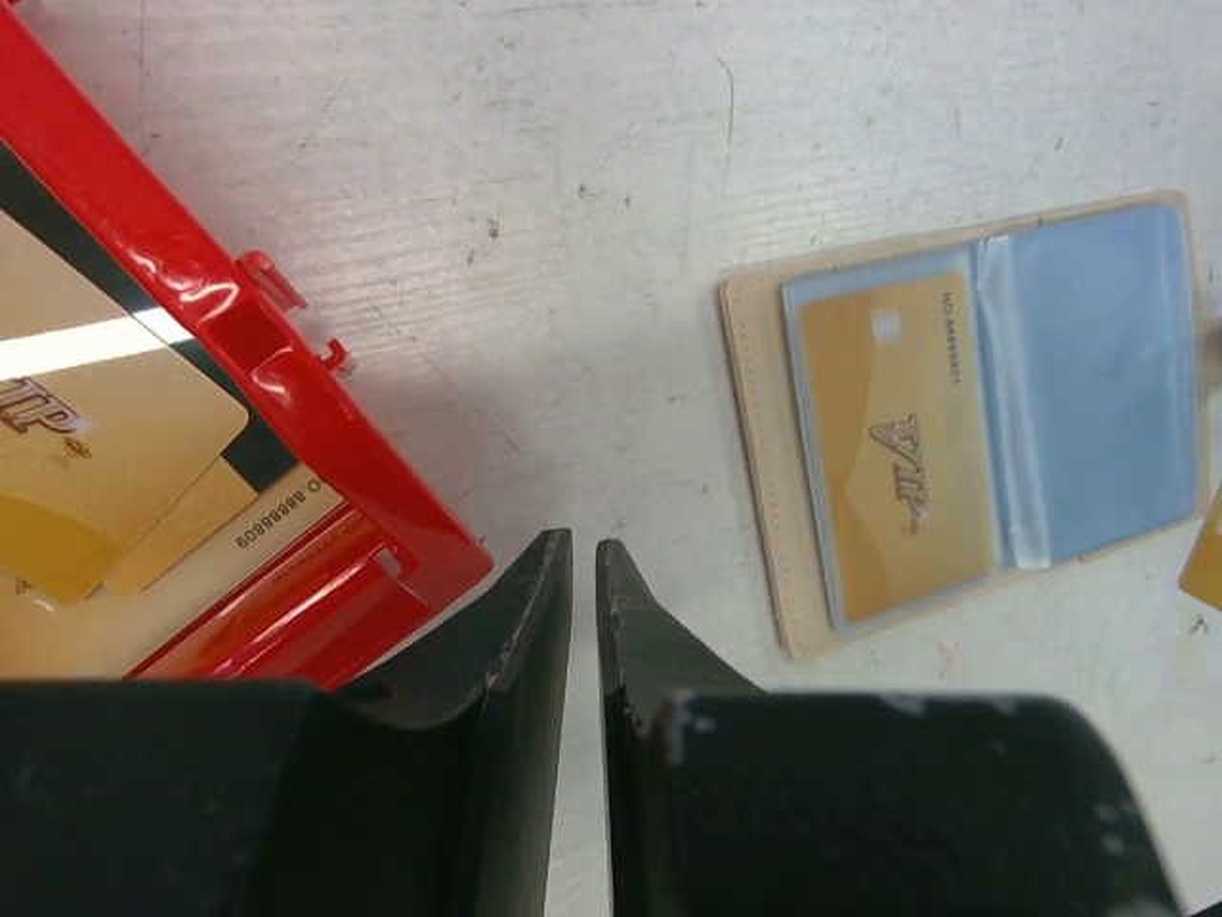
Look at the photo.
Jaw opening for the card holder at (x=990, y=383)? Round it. 4 inches.
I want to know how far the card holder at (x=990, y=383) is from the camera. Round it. 8 inches.
